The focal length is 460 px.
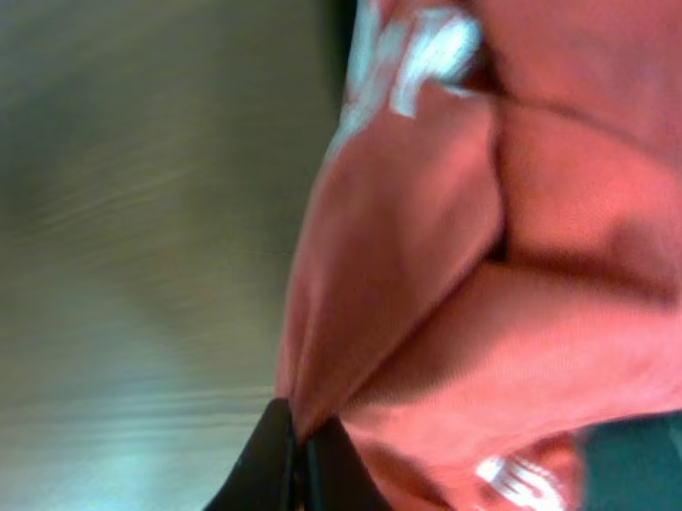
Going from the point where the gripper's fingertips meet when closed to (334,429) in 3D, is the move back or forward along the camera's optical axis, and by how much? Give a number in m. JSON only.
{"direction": "back", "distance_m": 0.018}

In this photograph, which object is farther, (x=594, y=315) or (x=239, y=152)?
(x=239, y=152)

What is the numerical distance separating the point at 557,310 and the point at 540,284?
0.01m

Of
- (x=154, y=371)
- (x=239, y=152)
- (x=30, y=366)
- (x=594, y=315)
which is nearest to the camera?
(x=594, y=315)

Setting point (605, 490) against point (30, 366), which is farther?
point (30, 366)

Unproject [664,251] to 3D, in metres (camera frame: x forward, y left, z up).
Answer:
(0.174, -0.115, 0.001)

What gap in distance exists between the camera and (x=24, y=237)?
0.35 meters

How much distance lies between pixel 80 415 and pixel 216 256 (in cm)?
19.2

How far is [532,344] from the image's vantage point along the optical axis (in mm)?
165

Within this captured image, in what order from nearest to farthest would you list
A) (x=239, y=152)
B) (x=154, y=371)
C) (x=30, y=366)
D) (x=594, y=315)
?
(x=594, y=315), (x=239, y=152), (x=154, y=371), (x=30, y=366)

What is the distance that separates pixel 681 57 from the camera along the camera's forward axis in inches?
7.05

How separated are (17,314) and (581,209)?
409 mm

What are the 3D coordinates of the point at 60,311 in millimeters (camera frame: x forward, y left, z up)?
(348, 224, -45)

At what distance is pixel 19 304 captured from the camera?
1.178 ft

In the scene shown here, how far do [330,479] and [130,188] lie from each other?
303 mm

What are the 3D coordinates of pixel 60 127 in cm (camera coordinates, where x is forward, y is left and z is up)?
(32.3, 20.9, 9.6)

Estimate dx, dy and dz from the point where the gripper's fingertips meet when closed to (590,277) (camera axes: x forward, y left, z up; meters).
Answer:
(0.077, -0.097, 0.027)

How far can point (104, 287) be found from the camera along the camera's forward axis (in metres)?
0.33

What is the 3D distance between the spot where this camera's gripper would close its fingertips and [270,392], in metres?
0.22

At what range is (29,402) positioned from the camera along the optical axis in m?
0.37

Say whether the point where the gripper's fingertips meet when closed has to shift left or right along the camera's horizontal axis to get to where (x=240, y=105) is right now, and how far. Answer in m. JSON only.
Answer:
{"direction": "left", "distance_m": 0.054}

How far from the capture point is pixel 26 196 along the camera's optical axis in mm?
341

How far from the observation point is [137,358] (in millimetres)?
333

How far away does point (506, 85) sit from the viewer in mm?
181

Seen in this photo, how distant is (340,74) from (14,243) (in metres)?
0.29

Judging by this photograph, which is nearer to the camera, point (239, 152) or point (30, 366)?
point (239, 152)

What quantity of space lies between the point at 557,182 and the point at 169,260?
0.24 meters
